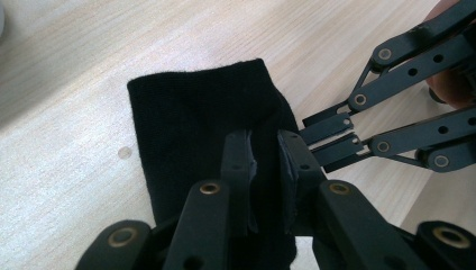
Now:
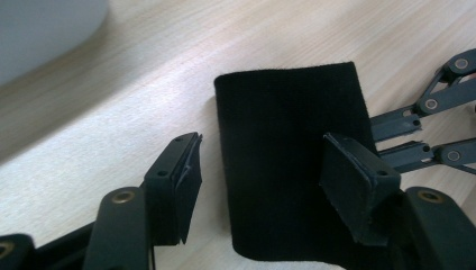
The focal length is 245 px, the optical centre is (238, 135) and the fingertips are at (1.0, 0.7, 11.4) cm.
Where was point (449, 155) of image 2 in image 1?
[379, 146]
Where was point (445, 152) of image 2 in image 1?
[374, 143]
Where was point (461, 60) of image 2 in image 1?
[385, 50]
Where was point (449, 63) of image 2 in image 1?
[374, 54]
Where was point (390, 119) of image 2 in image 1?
[325, 118]
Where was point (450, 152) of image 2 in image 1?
[380, 143]
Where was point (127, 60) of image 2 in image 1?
[38, 75]
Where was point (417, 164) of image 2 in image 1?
[354, 156]
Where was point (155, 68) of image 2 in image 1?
[71, 80]
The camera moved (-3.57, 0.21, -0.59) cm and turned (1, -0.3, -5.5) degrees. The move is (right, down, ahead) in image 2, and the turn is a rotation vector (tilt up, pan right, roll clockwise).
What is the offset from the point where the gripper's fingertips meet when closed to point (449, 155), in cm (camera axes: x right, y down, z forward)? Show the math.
In image 1: (379, 146)
Lens distortion: small
Corrected for the turn = (379, 146) rotated by (-1, 0.3, 5.5) degrees = (379, 164)
Parallax in x = 379 - 449 = -70 px
Pixels from centre = 379 - 238 = 141 px
Depth = (focal length * move right - pixels from centre * move ahead) / parallax = (245 * (-3.57) - 141 * (-0.59)) / (-70) = (-874.65 - (-83.19)) / (-70) = -791.46 / (-70) = 11.3 cm
Right of the camera ~ 9.9 cm
Down from the camera ~ 1.0 cm
From the fingertips = (right, down, depth) - fingertips = (9.9, 1.0, 11.3) - (1.0, 0.7, 11.4) = (8.9, 0.3, -0.1) cm
Is that point where the fingertips would close? no
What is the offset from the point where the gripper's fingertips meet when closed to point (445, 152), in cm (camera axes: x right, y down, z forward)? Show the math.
In image 1: (374, 143)
Lens distortion: small
Corrected for the turn = (374, 143) rotated by (-1, 0.3, 5.5) degrees = (374, 160)
Parallax in x = 374 - 445 = -71 px
Pixels from centre = 374 - 238 = 136 px
Depth = (focal length * move right - pixels from centre * move ahead) / parallax = (245 * (-3.57) - 136 * (-0.59)) / (-71) = (-874.65 - (-80.24)) / (-71) = -794.41 / (-71) = 11.2 cm
Right of the camera = (x - centre x) * depth / focal length = (445 - 238) * 11.2 / 245 = 9.5 cm
Down from the camera = (y - centre y) * depth / focal length = (152 - 135) * 11.2 / 245 = 0.8 cm
From the fingertips = (right, down, depth) - fingertips = (9.5, 0.8, 11.2) - (1.0, 0.7, 11.4) = (8.5, 0.1, -0.2) cm
Is that point where the fingertips would close? no
